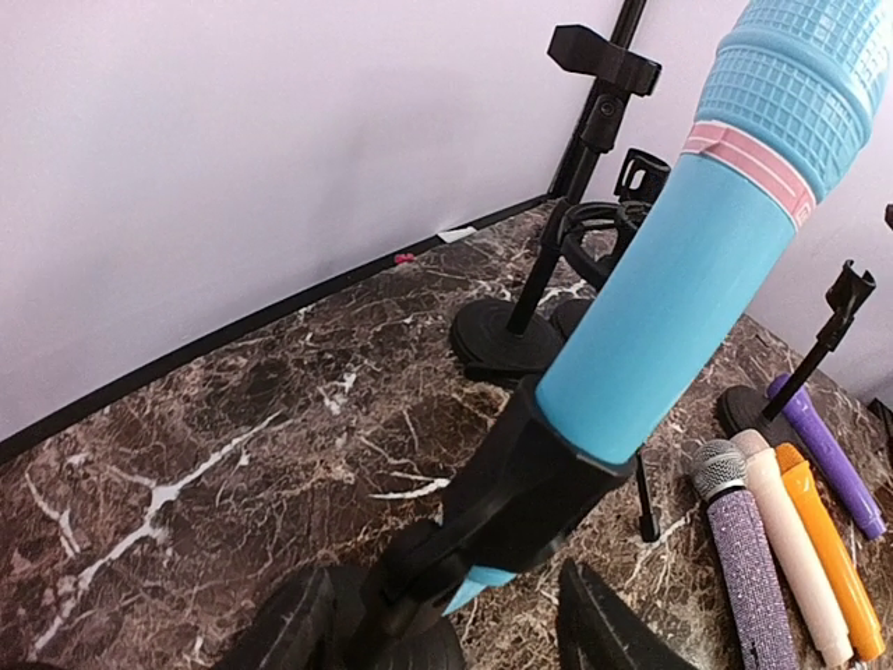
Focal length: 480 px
How would you describe where the bright blue microphone at pixel (798, 76) is, relative to the fingers, on all three gripper axes, in centimetres? Round it.
Answer: right: 8 cm / up: 11 cm / forward: 3 cm
What forward distance along the gripper's pointing direction separates the fingertips from the sparkly microphone at pixel (717, 471), in centimetres? Round it.
Answer: 19 cm
Say whether the sparkly microphone at pixel (717, 471) is left of the gripper. Answer yes or no.
Answer: no
